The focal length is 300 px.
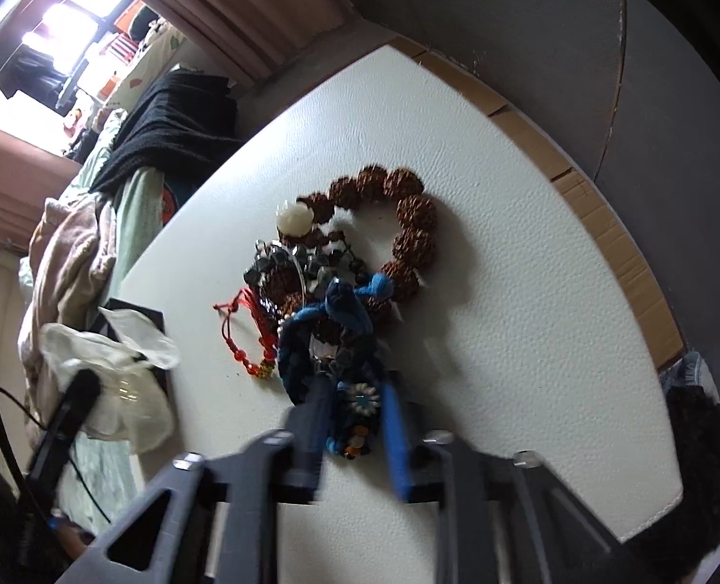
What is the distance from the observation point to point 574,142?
1.467 feet

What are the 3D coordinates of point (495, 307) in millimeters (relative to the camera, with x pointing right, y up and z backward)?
(55, -6, -113)

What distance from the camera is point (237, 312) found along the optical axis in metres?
0.185

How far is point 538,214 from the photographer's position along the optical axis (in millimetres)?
111

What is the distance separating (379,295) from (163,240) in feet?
0.922

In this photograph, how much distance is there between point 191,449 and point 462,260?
0.223 m

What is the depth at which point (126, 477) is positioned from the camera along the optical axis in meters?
0.228

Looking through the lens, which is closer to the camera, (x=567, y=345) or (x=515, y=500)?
(x=515, y=500)

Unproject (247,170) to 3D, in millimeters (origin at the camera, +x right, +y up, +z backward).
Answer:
(-94, 104, -224)

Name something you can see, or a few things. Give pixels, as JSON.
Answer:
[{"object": "brown bead bracelet", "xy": [412, 214]}, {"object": "blue braided bracelet", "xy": [341, 306]}, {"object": "pouch", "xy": [108, 374]}, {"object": "red cord bracelet", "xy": [238, 331]}]

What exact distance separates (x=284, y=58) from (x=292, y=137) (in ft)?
4.579

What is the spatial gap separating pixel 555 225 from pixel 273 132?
225 mm

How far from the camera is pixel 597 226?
44.4 cm

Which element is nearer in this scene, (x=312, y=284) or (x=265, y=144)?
(x=312, y=284)

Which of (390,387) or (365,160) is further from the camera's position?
(365,160)

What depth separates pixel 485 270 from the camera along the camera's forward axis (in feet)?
0.390

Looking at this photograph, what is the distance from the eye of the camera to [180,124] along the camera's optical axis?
2.110ft

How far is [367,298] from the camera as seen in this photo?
0.116 meters
